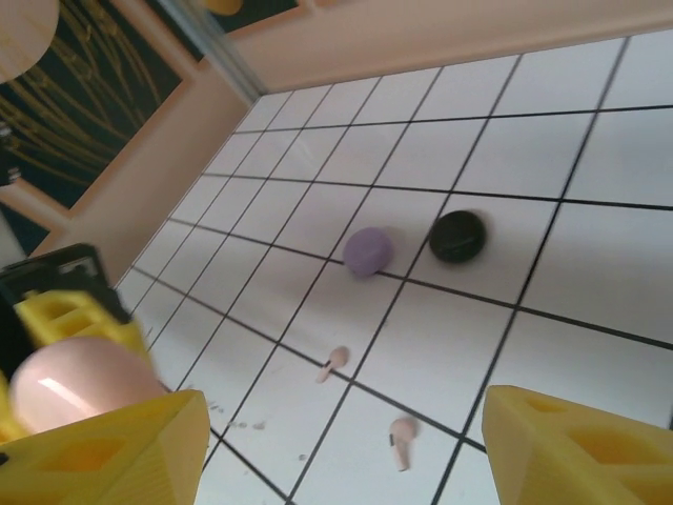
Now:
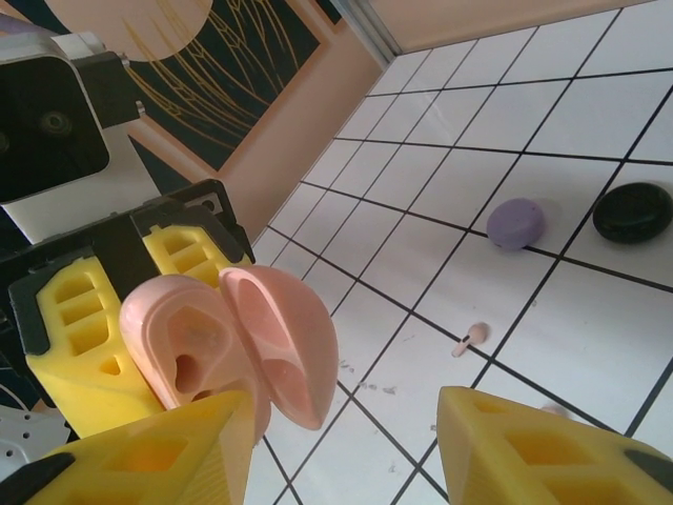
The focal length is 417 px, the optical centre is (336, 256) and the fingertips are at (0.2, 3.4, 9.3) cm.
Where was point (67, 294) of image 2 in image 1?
out of view
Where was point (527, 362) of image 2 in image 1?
[383, 378]
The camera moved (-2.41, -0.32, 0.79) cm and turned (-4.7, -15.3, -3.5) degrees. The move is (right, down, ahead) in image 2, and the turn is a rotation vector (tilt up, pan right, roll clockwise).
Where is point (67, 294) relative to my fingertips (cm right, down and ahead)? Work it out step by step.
In image 1: out of view, so can't triangulate
Depth ≈ 12.7 cm
Right of the camera = (x - centre x) * depth / focal length = (67 - 336) * 12.7 / 417 = -8.2 cm
Down from the camera = (y - centre y) * depth / focal length = (294 - 256) * 12.7 / 417 = 1.2 cm
From the fingertips = (right, down, depth) - fingertips = (-8.2, 1.2, 12.7) - (0.2, 3.4, 9.3) = (-8.4, -2.2, 3.4) cm
Between the fingers? no
